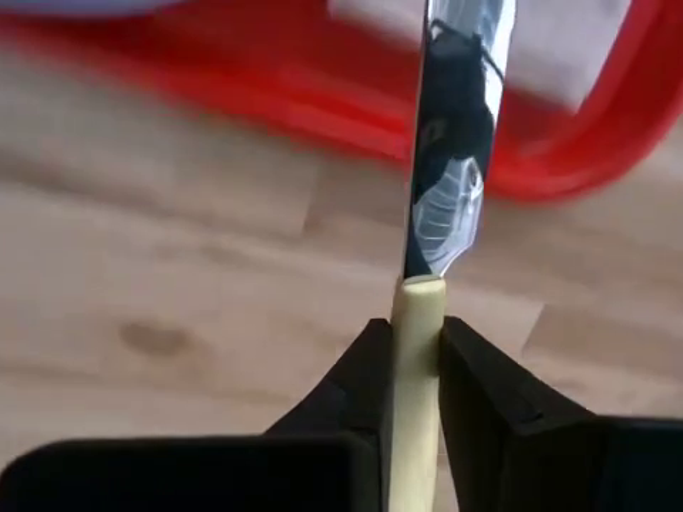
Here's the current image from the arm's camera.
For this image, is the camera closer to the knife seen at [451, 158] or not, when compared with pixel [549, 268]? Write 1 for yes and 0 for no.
1

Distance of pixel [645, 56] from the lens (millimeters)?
It's 196 mm away.

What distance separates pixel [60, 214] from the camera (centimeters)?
The camera is 21.1 cm from pixel [60, 214].

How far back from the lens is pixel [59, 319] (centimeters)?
Looks like 23.1 cm.

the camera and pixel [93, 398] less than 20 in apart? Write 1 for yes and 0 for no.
1

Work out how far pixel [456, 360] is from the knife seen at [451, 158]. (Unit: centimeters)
I get 3.5 cm.

